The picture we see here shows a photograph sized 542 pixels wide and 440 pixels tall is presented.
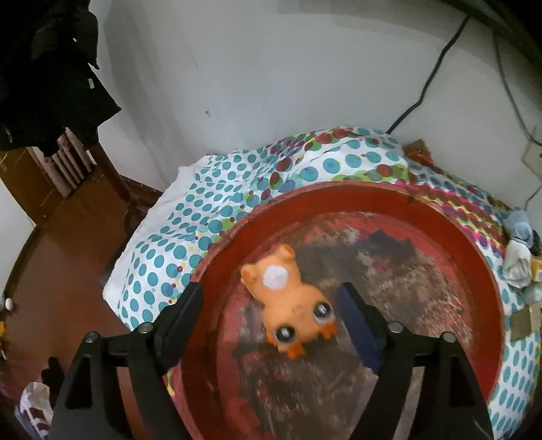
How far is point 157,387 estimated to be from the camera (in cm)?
4.2

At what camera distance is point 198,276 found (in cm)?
16.0

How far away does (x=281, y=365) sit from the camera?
0.15 meters

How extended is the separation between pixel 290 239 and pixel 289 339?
112mm

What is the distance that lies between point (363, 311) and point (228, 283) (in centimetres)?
13.6

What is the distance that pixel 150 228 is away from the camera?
0.43 meters

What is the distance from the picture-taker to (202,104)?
1.513ft

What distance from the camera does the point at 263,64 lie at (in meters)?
0.31

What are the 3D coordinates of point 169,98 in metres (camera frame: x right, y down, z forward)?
(-0.301, -0.395, 0.482)

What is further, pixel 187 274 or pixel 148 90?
pixel 148 90

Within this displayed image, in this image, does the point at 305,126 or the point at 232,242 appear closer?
the point at 232,242

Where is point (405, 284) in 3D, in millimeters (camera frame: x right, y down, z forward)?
(138, 56, 175)

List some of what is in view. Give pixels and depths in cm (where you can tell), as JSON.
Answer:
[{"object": "orange toy", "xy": [291, 301], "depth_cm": 13.9}, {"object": "red tray", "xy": [339, 200], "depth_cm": 22.3}, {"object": "dotted cloth", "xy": [190, 230]}]

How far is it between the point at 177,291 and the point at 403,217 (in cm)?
34.6

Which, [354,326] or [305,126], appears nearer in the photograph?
[354,326]

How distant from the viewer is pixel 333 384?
131 millimetres

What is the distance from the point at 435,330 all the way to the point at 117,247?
4.514ft

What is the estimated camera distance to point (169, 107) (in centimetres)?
51.7
